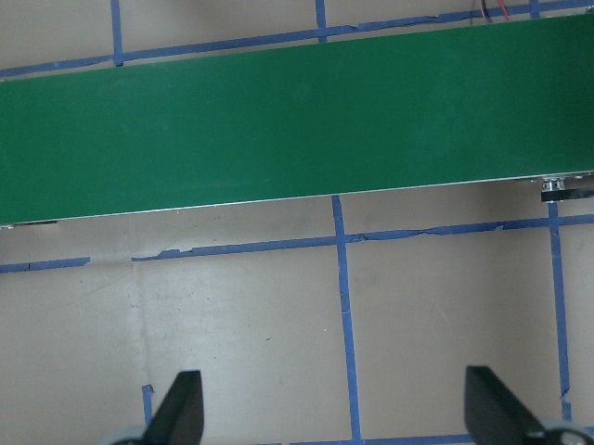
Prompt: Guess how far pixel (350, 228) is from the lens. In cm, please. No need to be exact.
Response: 50 centimeters or so.

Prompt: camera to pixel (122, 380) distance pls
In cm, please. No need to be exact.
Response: Around 53 centimeters.

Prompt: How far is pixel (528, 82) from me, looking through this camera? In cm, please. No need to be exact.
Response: About 41 centimeters.

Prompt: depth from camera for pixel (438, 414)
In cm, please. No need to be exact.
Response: It's about 50 centimeters away.

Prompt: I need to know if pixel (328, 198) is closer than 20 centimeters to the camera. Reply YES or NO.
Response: NO

